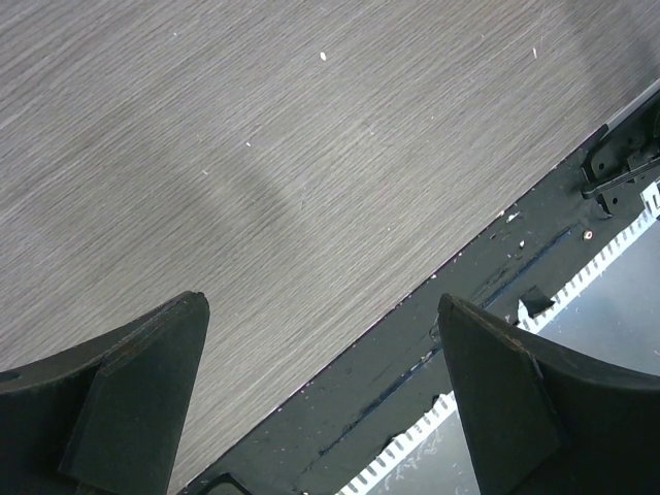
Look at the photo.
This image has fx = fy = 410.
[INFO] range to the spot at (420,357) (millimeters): 354
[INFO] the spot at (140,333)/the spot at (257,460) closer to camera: spot at (140,333)
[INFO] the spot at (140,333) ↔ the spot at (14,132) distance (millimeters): 208
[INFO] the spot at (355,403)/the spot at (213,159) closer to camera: spot at (213,159)
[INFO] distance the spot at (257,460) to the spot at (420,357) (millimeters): 159
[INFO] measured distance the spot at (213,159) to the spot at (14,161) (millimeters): 113
